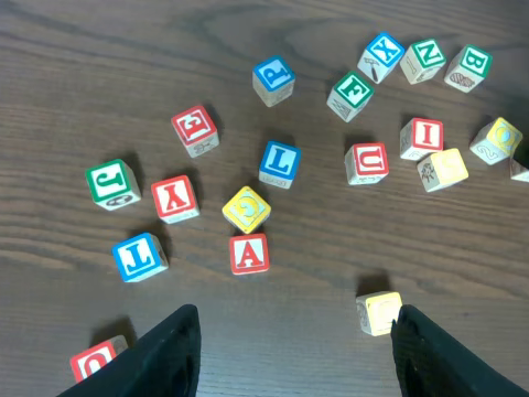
Depth to the blue-lettered wooden cube located at (273, 75), please. A rough figure will do.
Answer: 0.33 meters
Let's figure out how wide the blue-lettered wooden cube located at (273, 75) is. A rough figure will do.
Answer: 0.04 meters
